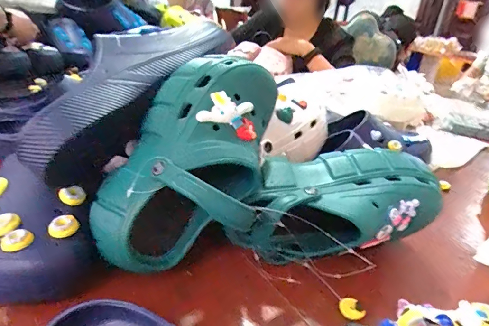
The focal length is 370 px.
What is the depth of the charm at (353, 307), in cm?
37.0
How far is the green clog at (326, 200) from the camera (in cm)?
42.9
